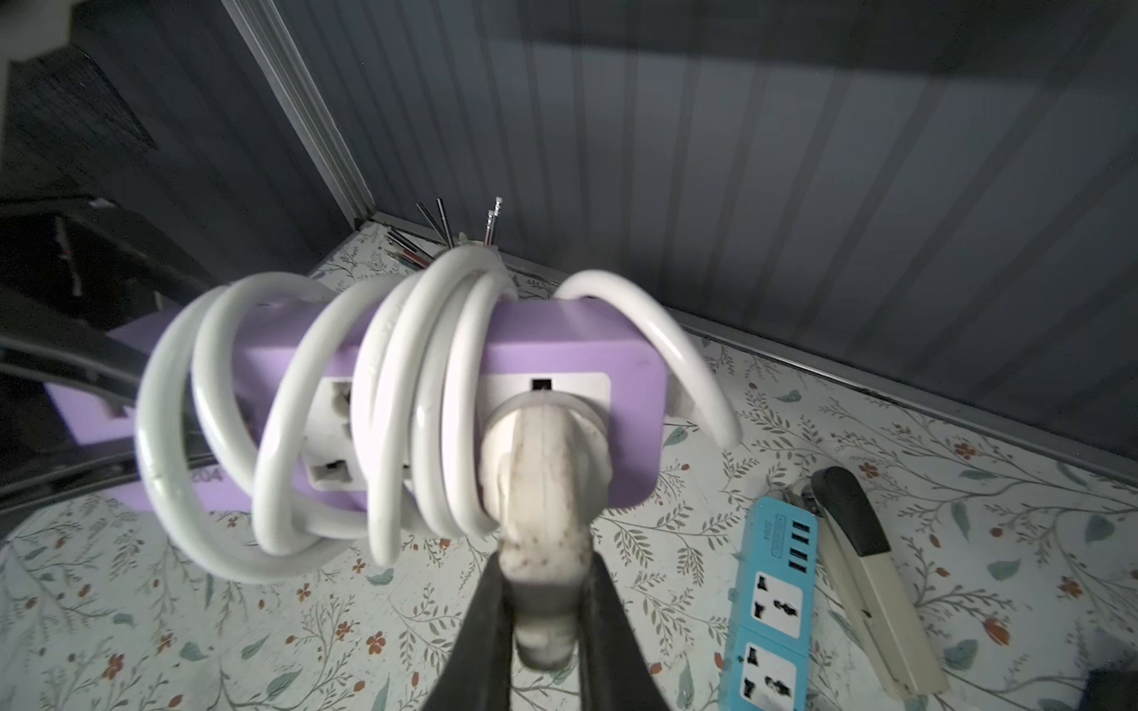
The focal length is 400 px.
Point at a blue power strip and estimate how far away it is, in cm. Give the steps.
Pixel: (772, 613)
Edge pixels: (734, 603), (812, 609)
Size in pixels = sqrt((812 - 734)^2 + (609 - 603)^2) = 78 px
True size ≈ 5.8 cm
Depth = focal length * true size / size in pixels = 400 * 5.8 / 78 = 29.7 cm
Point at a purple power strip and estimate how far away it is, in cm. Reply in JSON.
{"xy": [547, 336], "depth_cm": 9.8}
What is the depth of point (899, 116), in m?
0.29
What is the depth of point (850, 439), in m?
0.41
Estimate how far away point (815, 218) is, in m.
0.37
